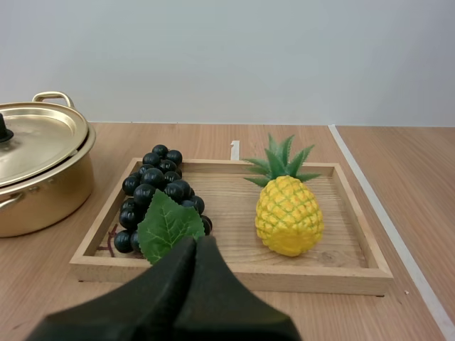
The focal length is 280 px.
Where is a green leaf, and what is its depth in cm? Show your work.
Pixel: (168, 224)
Endpoints: (138, 237), (192, 206)
Size in the image = sqrt((192 - 138)^2 + (237 - 206)^2) = 62 px
Physical size: about 4.9 cm
Distance from the camera = focal length * physical size / size in the image = 280 * 4.9 / 62 = 22.1 cm
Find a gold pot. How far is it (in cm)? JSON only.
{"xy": [36, 192], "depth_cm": 25.6}
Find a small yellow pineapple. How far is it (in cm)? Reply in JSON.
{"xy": [288, 213], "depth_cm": 21.6}
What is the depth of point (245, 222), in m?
0.285
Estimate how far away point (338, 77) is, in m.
0.430
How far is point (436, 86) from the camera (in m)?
0.432
